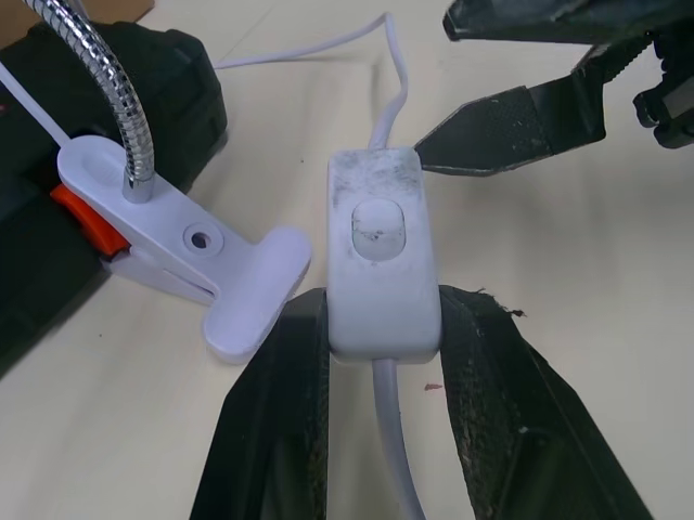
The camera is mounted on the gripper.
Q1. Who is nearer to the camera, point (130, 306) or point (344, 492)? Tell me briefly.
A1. Point (344, 492).

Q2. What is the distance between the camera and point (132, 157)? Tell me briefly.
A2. Maybe 15.2 centimeters.

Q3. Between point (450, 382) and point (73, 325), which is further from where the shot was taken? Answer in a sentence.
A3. It would be point (73, 325).

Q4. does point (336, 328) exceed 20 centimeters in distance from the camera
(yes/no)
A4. No

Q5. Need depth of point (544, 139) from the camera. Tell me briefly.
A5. About 15.2 centimeters from the camera.

